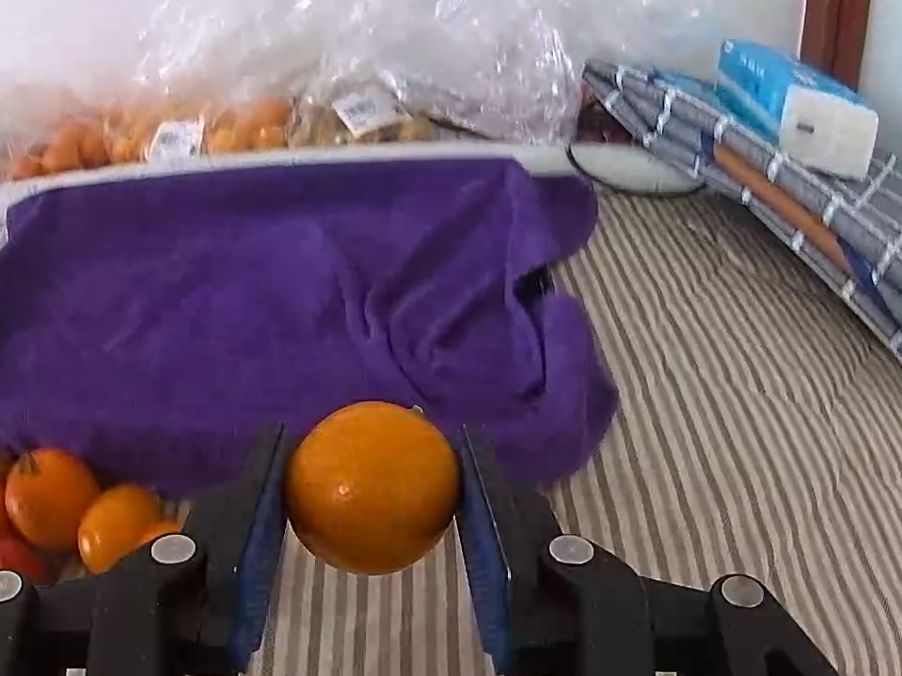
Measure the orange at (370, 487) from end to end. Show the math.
Actual size ≈ 3.1 cm
Endpoints: (308, 433), (434, 542)
Size in the image = √((434 - 308)² + (542 - 433)²) = 167 px
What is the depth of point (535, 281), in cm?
26.0
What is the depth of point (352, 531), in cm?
9.6
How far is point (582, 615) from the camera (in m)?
0.063
